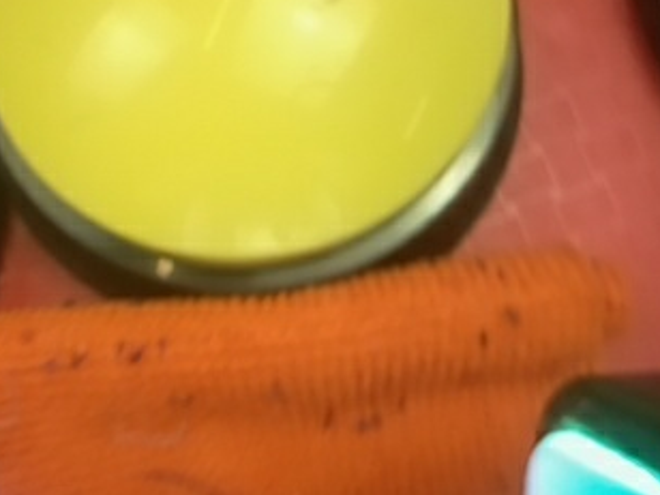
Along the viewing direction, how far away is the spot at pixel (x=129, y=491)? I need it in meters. Approximately 0.094 m.
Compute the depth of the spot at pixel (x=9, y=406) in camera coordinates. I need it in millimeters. The depth is 91 mm.
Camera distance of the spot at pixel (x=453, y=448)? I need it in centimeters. 9.7 cm or so.
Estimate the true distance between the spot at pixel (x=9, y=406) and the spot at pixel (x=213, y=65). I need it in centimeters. Somewhere around 5.2 cm.
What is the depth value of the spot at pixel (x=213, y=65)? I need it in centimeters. Its depth is about 8.5 cm.
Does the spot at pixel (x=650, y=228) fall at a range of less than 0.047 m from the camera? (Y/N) N.
